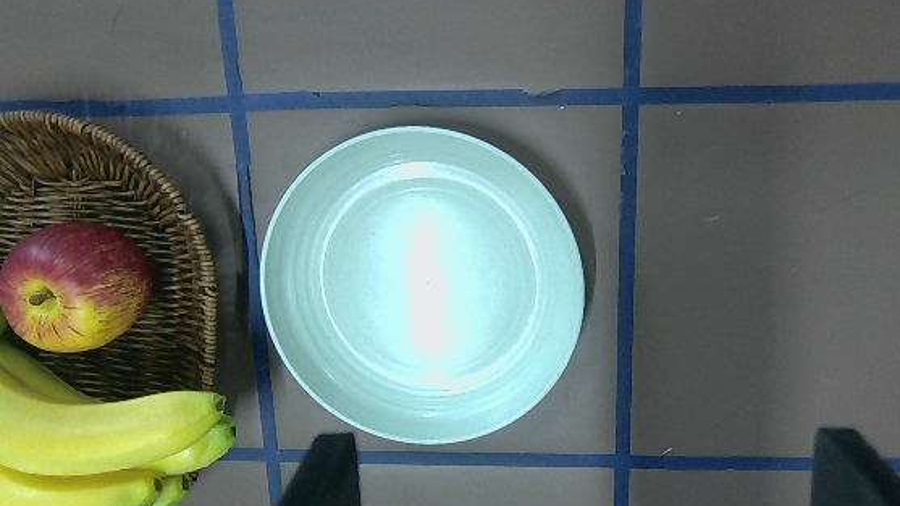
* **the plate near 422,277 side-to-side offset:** 0.085 meters left
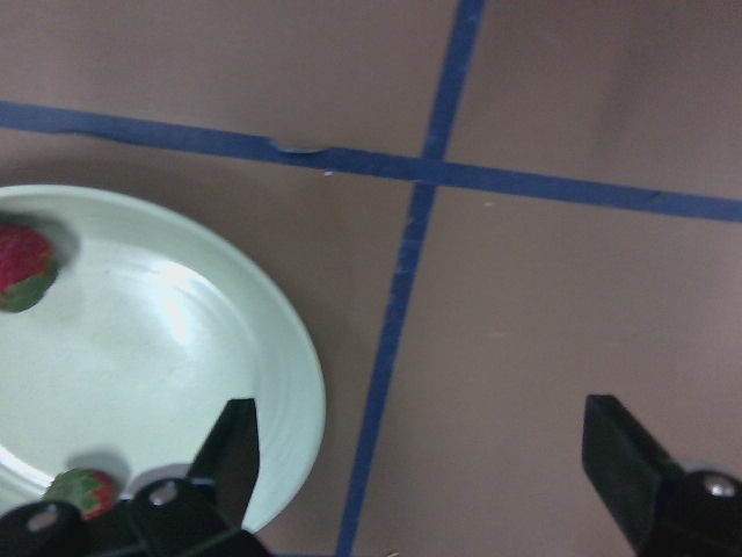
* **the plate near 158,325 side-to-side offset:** 0.109 meters left
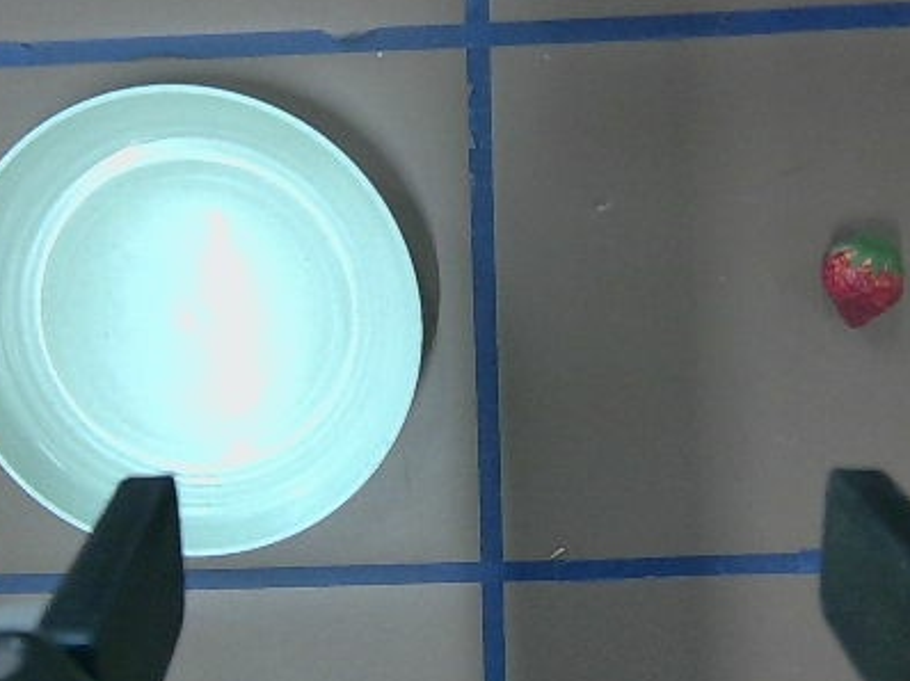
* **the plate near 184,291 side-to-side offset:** 0.120 meters left
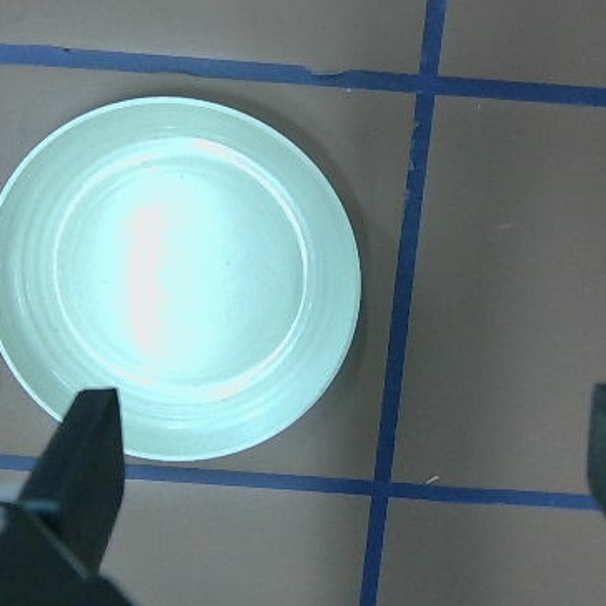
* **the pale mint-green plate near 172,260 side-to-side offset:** 0.085 meters left
